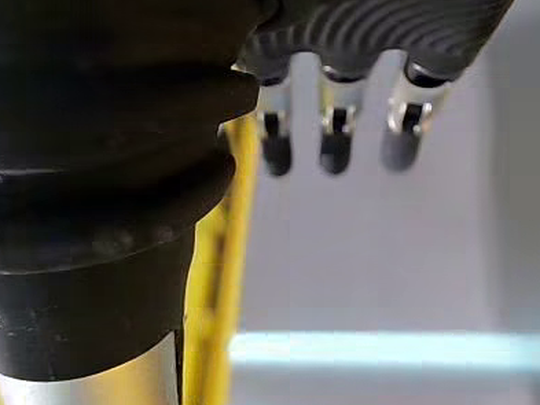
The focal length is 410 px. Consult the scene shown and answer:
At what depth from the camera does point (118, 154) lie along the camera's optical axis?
0.051m

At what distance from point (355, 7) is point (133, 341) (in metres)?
0.079

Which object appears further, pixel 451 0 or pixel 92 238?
pixel 451 0

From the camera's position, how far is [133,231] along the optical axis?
0.057 m

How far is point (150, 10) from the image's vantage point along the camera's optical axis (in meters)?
0.047

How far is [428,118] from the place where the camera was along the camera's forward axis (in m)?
0.159

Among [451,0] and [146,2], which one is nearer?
[146,2]

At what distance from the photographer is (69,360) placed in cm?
7.2

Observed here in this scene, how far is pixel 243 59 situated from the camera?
0.288ft

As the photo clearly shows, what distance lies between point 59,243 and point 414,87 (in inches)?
4.77

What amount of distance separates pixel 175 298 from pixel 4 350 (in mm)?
29

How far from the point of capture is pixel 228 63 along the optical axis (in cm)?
6.1

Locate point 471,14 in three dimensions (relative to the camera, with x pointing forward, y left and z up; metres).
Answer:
(0.090, -0.044, 0.041)

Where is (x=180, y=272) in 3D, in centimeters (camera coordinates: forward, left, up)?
(7.6, 1.6, -1.3)

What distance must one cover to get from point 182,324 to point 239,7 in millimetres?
61

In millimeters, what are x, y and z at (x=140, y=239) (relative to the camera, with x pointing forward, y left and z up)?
(58, 18, -5)

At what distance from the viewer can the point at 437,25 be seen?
97 millimetres

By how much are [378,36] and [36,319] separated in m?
0.092

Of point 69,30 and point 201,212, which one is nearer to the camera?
point 69,30

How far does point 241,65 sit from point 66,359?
65 mm

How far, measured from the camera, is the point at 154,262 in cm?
7.0
